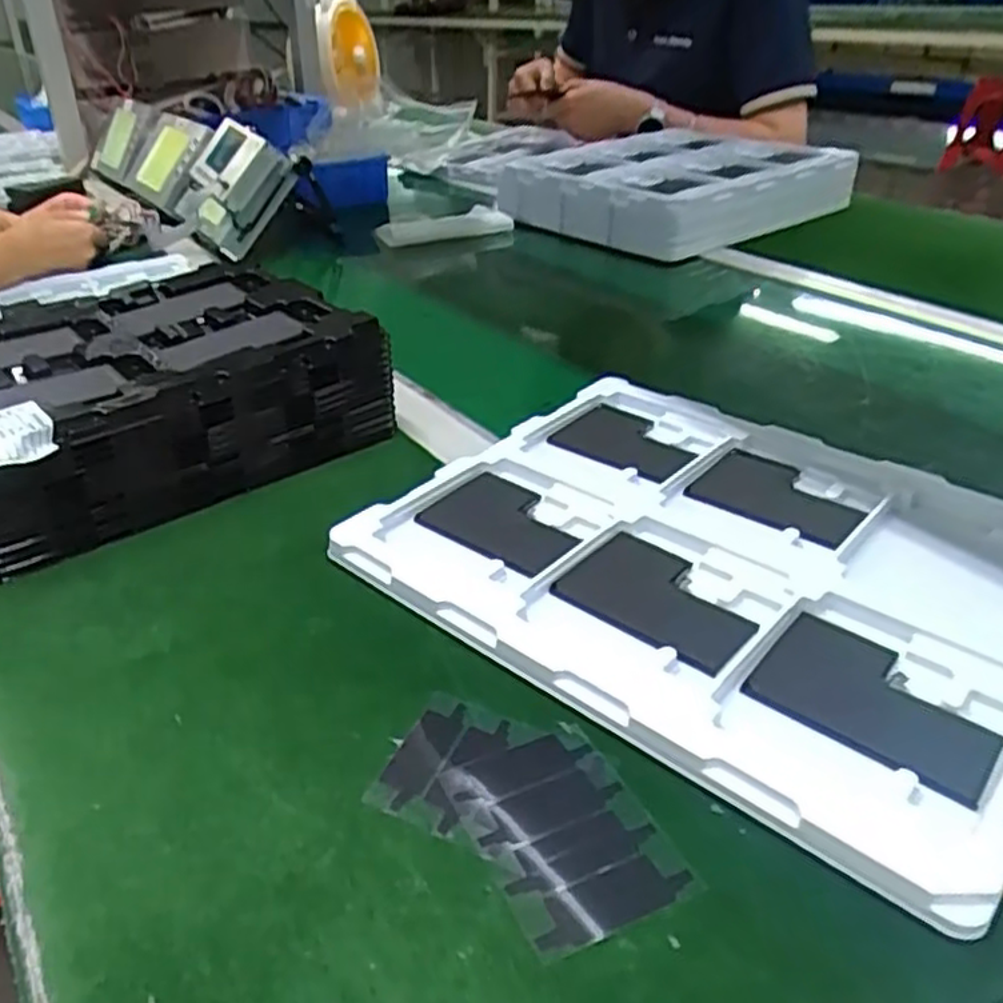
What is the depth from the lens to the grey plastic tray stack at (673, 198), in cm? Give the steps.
Edges: (494, 195), (852, 195)
True size parallel to the image plane ≈ 45.2 cm
Size in pixels = 852 - 494 = 358 px
Focal length ≈ 820 px
Distance = focal length × true size / size in pixels = 820 × 45.2 / 358 = 103.5 cm
